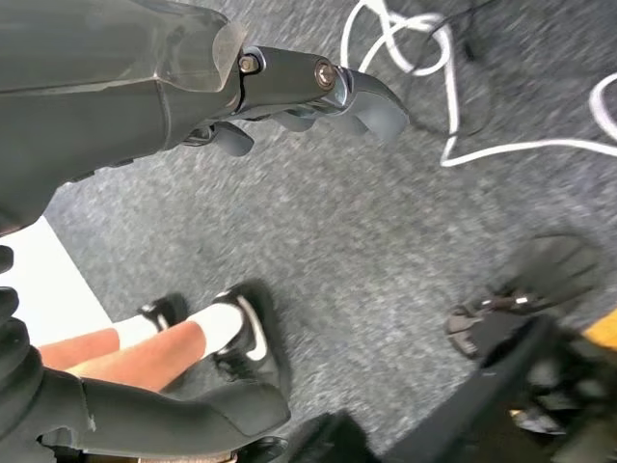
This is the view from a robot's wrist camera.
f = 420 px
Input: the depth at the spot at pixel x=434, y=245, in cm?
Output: approximately 66.3 centimetres
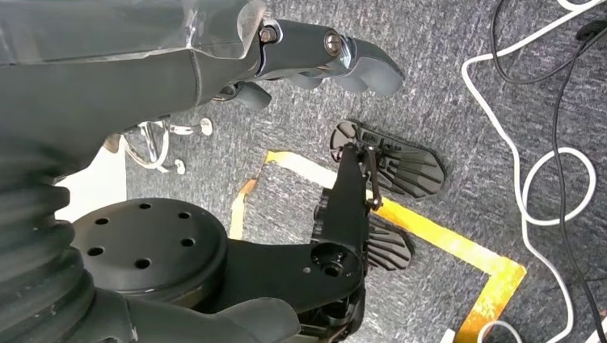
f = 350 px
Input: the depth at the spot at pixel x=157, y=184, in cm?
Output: approximately 123.8 centimetres
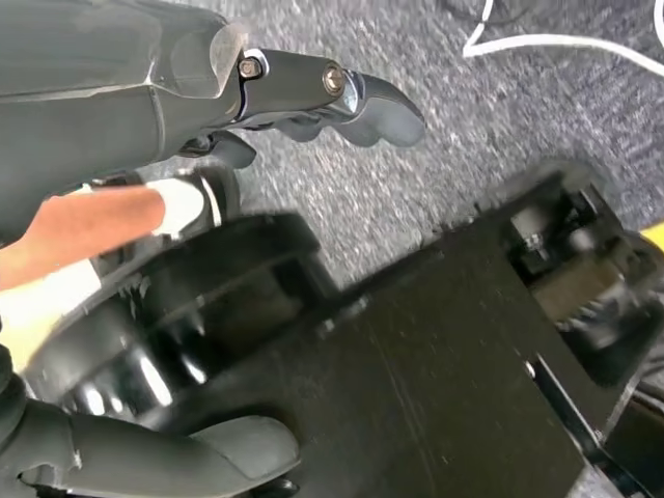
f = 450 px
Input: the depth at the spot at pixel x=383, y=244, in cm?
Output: approximately 71.0 centimetres
